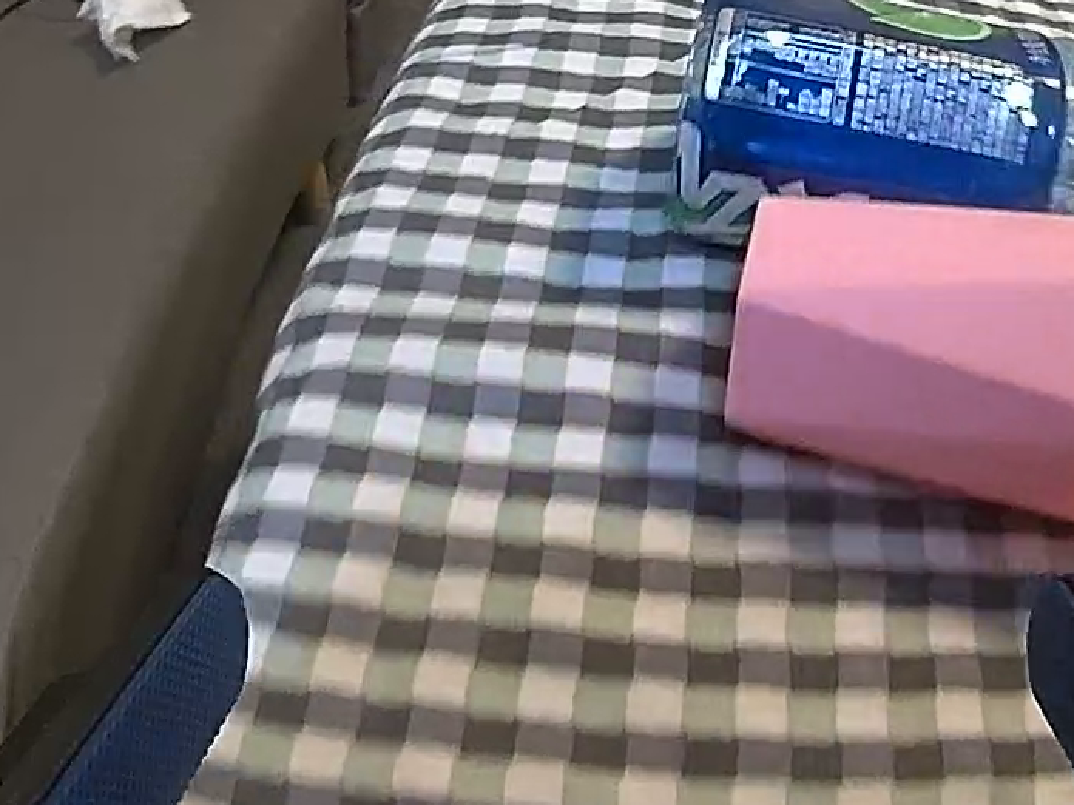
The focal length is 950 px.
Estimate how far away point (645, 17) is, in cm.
32.9
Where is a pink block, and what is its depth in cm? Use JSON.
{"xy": [1036, 360], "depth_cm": 16.7}
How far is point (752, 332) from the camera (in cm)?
18.3
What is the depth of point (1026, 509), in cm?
18.8
